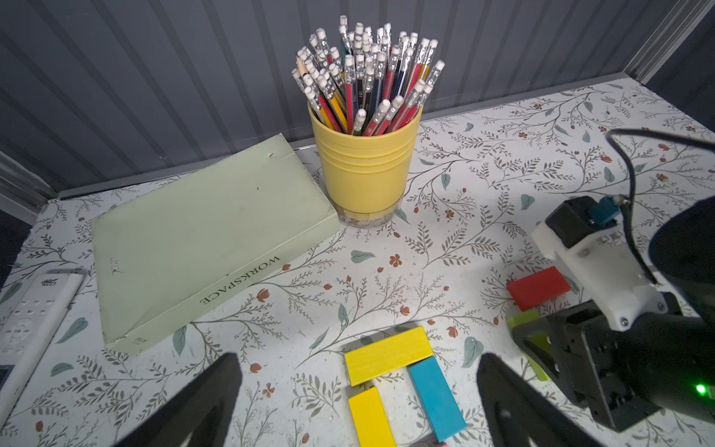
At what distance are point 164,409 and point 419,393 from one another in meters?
0.235

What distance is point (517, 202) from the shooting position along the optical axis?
0.371m

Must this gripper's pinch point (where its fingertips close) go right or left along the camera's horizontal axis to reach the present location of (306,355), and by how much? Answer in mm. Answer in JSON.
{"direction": "left", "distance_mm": 56}

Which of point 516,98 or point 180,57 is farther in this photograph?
point 516,98

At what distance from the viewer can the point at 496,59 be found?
46.8 cm

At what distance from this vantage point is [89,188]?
424mm

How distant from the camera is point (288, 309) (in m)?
0.302

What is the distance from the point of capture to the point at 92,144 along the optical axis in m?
0.397

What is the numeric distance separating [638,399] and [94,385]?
487mm

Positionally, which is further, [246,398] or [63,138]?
[63,138]

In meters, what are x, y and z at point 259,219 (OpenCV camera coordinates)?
(-0.125, -0.003, 0.320)

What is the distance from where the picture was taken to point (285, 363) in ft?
0.892

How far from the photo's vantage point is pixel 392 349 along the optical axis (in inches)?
10.36

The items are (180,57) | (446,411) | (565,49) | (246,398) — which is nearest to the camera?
(446,411)

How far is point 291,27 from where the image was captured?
1.148 feet

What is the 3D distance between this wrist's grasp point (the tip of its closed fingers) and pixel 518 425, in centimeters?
5.2

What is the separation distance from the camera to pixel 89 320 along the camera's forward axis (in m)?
0.302

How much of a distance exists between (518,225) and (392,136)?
24.4 cm

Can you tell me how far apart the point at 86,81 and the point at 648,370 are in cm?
63.6

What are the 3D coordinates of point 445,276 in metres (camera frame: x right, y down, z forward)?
(0.111, 0.064, 0.317)

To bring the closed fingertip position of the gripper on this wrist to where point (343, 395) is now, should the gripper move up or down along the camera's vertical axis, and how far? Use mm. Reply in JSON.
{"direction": "down", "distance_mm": 115}

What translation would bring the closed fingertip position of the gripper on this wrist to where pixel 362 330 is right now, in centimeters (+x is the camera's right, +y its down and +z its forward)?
(0.6, 6.6, 19.1)

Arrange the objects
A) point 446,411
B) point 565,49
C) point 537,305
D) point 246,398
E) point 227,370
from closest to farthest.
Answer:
1. point 227,370
2. point 446,411
3. point 246,398
4. point 537,305
5. point 565,49

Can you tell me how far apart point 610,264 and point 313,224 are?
0.278 m

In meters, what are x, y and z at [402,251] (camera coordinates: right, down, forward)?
(0.061, 0.037, 0.336)

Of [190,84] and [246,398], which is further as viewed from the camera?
[190,84]

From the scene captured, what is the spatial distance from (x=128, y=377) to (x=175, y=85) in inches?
14.13
